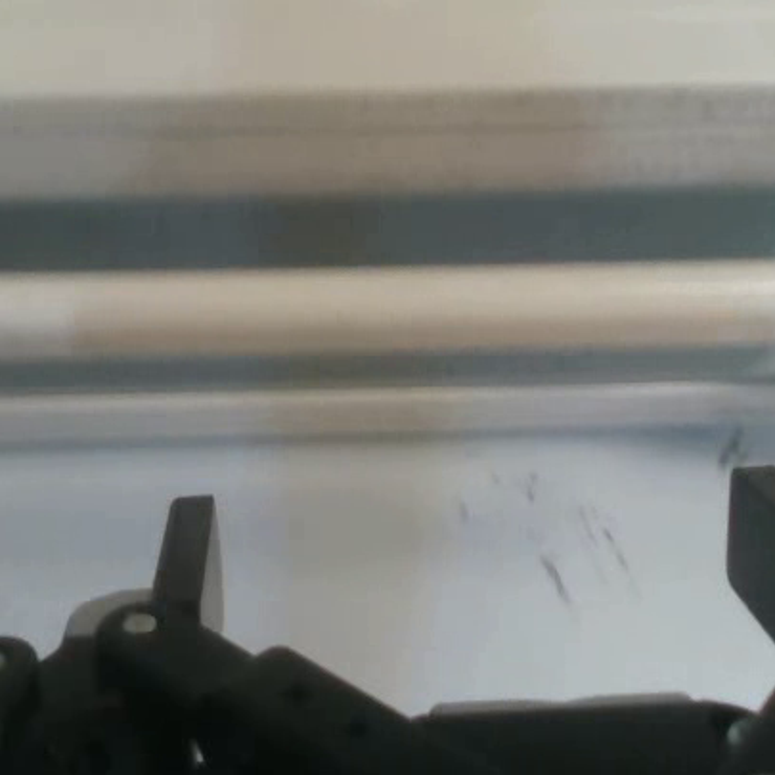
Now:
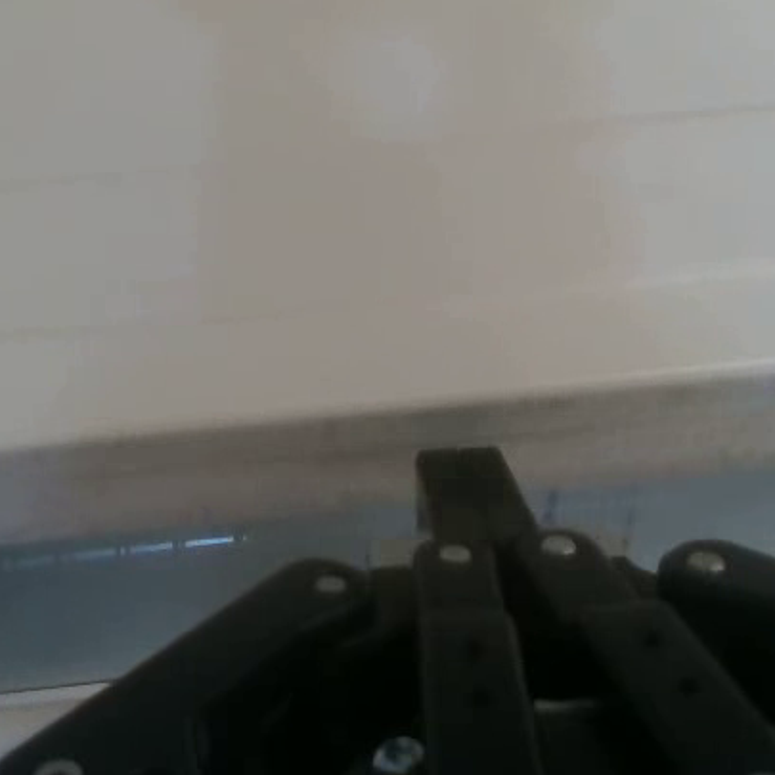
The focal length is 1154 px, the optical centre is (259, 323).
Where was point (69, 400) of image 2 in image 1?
[190, 73]
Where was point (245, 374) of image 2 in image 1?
[313, 65]
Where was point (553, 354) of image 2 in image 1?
[528, 67]
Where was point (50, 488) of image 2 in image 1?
[168, 143]
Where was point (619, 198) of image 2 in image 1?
out of view
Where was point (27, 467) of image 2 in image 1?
[157, 120]
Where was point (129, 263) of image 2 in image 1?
out of view
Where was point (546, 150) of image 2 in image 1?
out of view
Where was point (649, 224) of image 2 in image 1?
out of view
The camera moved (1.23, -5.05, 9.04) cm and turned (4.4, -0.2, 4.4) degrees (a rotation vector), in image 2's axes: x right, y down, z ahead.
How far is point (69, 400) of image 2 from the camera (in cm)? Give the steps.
Same point in image 1: (190, 73)
Lens distortion: small
Without the rotation = (190, 73) rotated by (-4.4, 0.2, -4.4) degrees = (180, 170)
Disparity in y = 170 - 400 = -230 px
Pixels from centre = 170 - 323 = -153 px
Depth = (focal length * move down - pixels from centre * move ahead) / disparity = (1154 * (-5.05) - (-153) * 9.04) / (-230) = (-5827.7 - (-1383.12)) / (-230) = -4444.58 / (-230) = 19.3 cm
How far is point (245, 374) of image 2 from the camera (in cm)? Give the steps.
Same point in image 1: (313, 65)
Lens distortion: small
Without the rotation = (313, 65) rotated by (-4.4, 0.2, -4.4) degrees = (300, 153)
Disparity in y = 153 - 374 = -221 px
Pixels from centre = 153 - 323 = -170 px
Depth = (focal length * move down - pixels from centre * move ahead) / disparity = (1154 * (-5.05) - (-170) * 9.04) / (-221) = (-5827.7 - (-1536.8)) / (-221) = -4290.9 / (-221) = 19.4 cm
